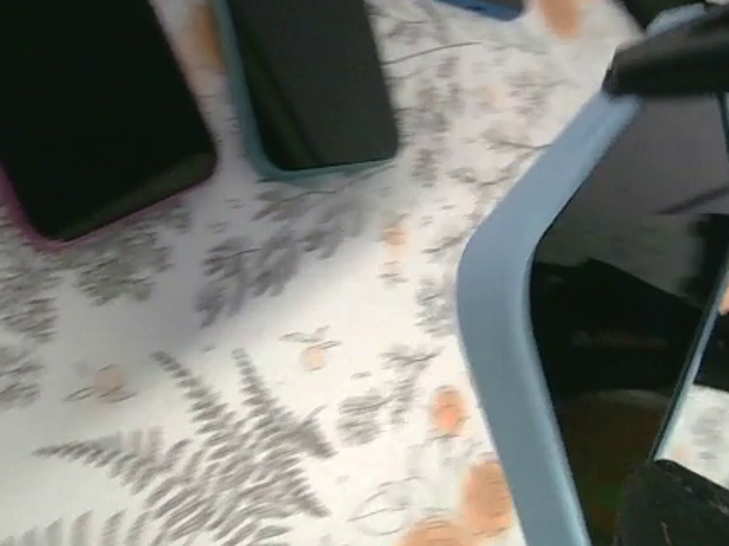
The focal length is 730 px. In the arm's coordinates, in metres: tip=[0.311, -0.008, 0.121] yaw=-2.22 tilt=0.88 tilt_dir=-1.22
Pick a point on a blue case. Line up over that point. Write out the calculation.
Blue case: pixel (491, 276)
Going straight down, the gripper lands at: (35, 478)
Gap right in the picture ≈ 0.036 m
Gap up in the picture ≈ 0.034 m
Picture right, in the arm's axes = (cos(yaw), sin(yaw)) = (cos(-2.22), sin(-2.22)) = (-0.605, -0.797)
Picture up, in the arm's axes = (-sin(yaw), cos(yaw)) = (0.797, -0.605)
Move = gap right × picture right + gap up × picture up = 0.036 × (-0.605, -0.797) + 0.034 × (0.797, -0.605) = (0.005, -0.049) m
Goal = tip + move = (0.311, -0.008) + (0.005, -0.049) = (0.316, -0.057) m
Length of the move = √(0.005² + (-0.049)²) = 0.049 m
Lined up before moving (within 0.02 m)? 0.049 ≥ 0.02, so no
